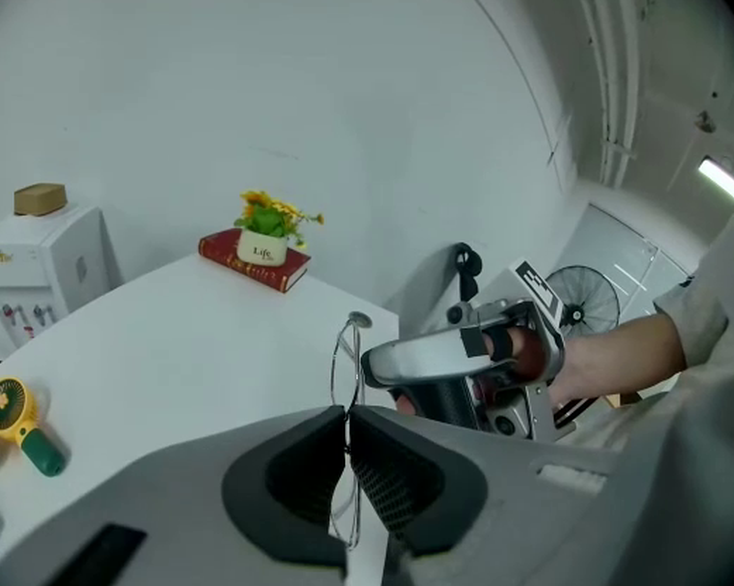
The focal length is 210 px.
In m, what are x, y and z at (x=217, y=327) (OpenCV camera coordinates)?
(-0.278, 0.064, 0.341)

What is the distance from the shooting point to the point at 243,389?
0.27 metres

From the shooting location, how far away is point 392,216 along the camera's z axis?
99.5 cm

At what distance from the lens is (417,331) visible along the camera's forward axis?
1913 mm

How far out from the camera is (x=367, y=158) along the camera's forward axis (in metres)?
0.76

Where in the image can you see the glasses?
(345, 357)

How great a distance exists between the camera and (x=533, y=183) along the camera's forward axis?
1.54m

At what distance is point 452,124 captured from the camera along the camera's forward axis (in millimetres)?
843

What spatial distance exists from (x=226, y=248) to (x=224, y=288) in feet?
0.41

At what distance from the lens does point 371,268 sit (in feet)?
3.71

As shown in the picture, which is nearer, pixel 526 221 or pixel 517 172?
pixel 517 172

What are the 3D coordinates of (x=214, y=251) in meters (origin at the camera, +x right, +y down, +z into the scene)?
(-0.402, -0.114, 0.481)

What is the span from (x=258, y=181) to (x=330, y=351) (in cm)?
59.6

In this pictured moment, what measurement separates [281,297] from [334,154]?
1.825ft

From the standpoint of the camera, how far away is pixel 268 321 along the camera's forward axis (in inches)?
16.34

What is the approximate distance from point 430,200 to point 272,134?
2.676 feet

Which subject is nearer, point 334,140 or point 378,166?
point 334,140

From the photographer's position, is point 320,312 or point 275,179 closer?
point 320,312
